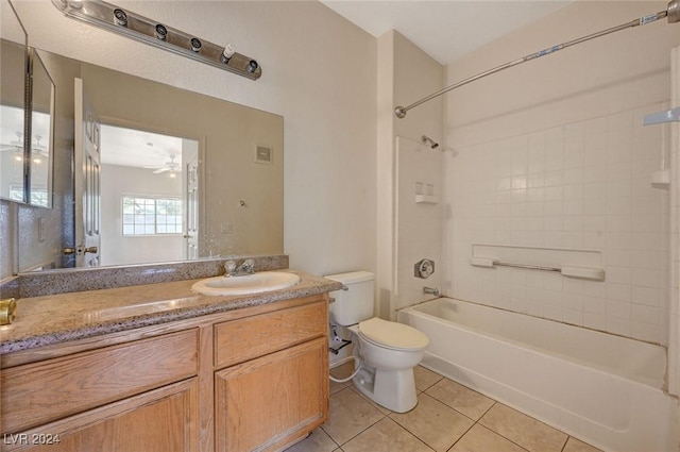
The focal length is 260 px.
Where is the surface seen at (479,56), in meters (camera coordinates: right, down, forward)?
(1.32, -1.60, 2.45)

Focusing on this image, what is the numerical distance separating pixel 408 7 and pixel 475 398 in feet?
9.24

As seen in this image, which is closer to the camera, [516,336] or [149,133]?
[149,133]

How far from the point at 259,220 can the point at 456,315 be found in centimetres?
205

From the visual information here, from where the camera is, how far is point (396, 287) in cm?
222

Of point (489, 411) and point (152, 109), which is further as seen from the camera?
point (489, 411)

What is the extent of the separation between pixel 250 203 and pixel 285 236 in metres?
0.31

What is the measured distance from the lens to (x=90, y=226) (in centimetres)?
118

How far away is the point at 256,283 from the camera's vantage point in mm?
1446

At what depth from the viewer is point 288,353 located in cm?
118

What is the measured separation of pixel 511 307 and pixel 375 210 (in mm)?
1443

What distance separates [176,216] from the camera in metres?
1.38

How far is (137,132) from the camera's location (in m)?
1.29

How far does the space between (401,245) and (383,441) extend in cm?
136

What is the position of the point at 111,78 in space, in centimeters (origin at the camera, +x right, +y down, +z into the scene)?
(-107, -69, 121)

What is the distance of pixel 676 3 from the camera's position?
3.96ft

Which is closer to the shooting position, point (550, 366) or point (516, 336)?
point (550, 366)

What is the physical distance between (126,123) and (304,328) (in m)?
1.31

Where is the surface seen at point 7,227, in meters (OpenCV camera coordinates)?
(-1.16, 0.00, 0.90)

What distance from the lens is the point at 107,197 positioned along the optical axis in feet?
4.00

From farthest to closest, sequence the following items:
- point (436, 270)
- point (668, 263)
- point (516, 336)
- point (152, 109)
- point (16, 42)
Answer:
point (436, 270) → point (516, 336) → point (668, 263) → point (152, 109) → point (16, 42)

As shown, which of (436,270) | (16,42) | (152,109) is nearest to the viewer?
(16,42)

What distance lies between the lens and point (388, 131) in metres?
2.24
